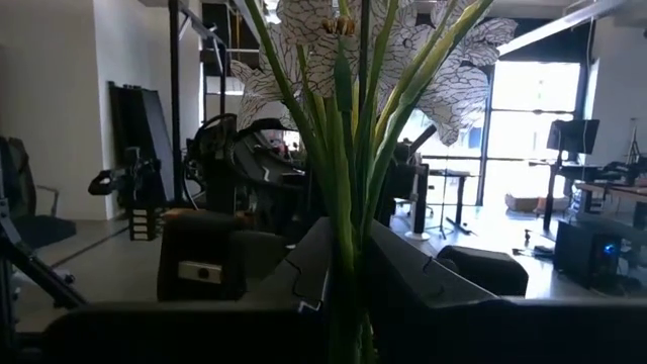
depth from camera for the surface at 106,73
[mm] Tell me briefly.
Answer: The surface at 106,73 is at a depth of 3927 millimeters.
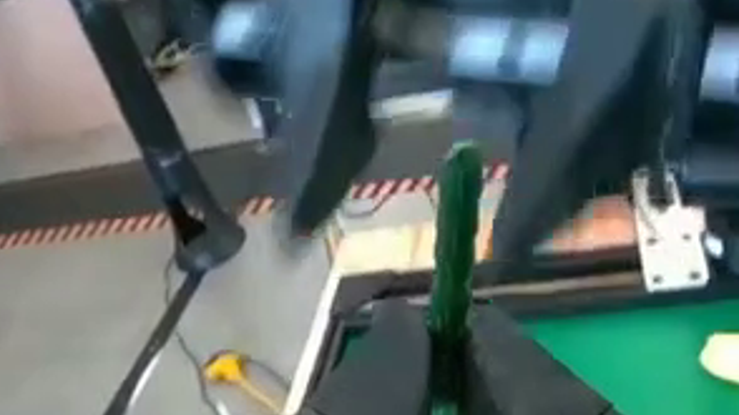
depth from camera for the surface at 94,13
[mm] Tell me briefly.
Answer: The surface at 94,13 is at a depth of 2311 millimeters.
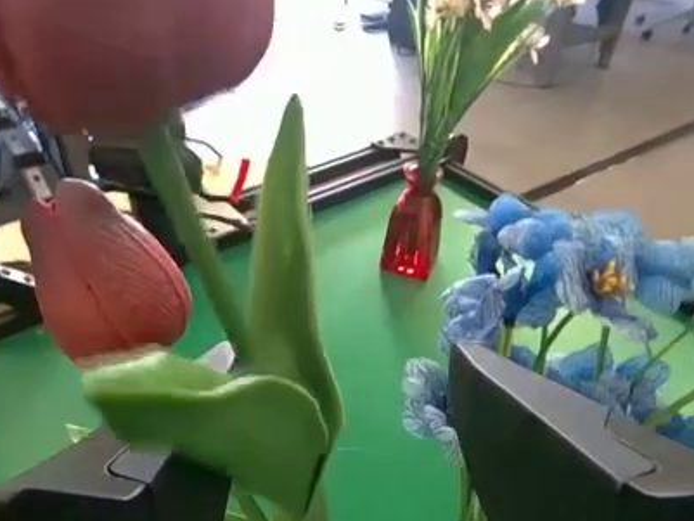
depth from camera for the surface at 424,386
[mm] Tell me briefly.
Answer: The surface at 424,386 is at a depth of 146 millimeters.
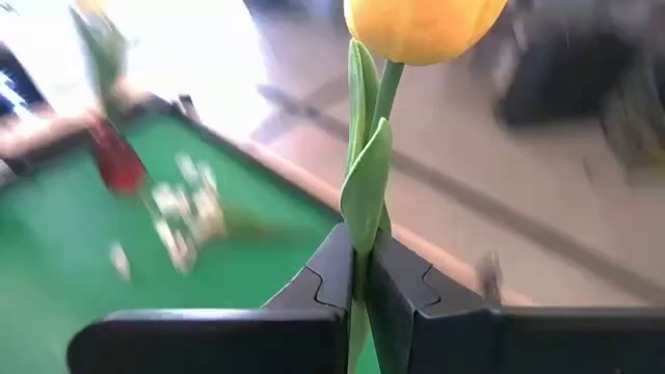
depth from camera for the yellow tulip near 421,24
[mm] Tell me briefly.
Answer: The yellow tulip near 421,24 is at a depth of 85 millimeters.
